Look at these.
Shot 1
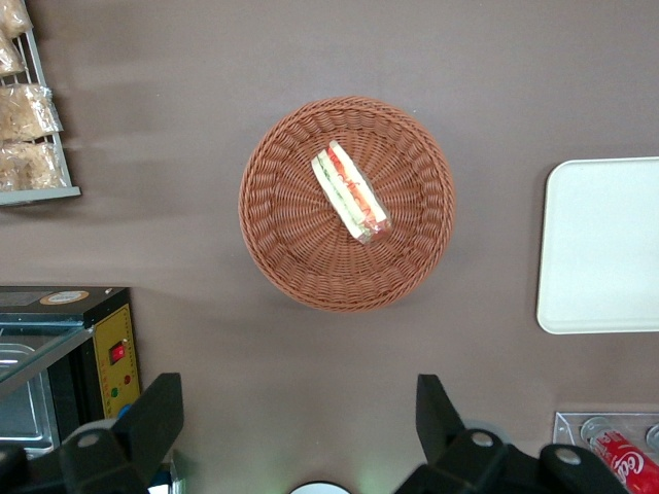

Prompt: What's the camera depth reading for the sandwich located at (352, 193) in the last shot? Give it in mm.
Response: 490 mm

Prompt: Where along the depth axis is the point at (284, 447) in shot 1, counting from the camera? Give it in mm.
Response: 694 mm

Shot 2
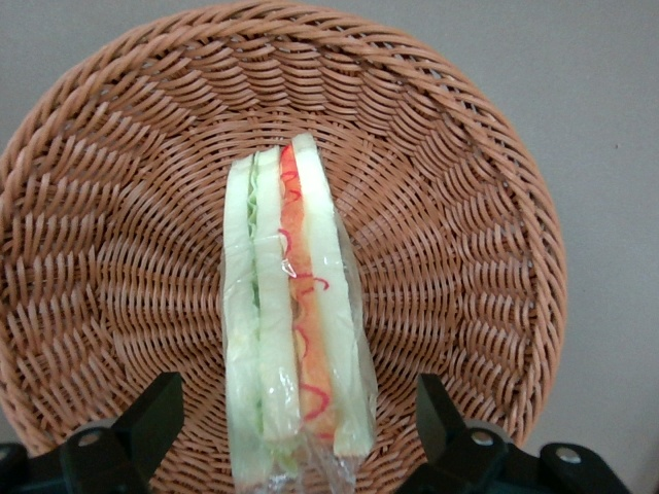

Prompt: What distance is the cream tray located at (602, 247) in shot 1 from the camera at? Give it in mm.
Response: 595 mm

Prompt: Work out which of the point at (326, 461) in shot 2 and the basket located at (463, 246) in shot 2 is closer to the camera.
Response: The point at (326, 461) in shot 2

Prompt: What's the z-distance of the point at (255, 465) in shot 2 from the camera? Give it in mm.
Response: 124 mm

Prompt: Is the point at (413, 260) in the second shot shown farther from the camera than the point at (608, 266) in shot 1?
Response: No

